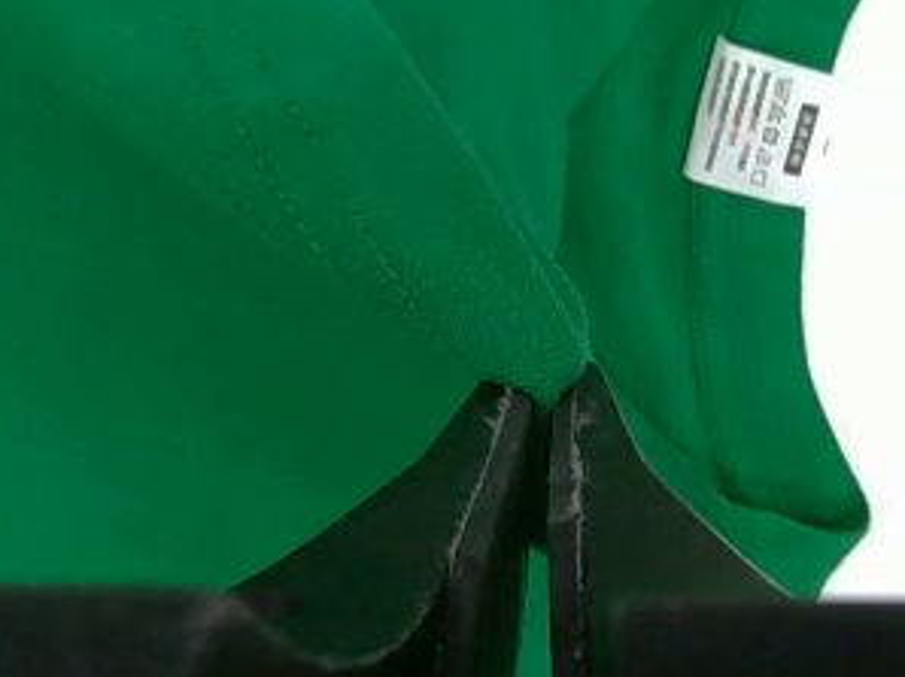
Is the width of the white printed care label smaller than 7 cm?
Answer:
Yes.
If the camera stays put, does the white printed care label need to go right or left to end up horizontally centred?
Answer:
left
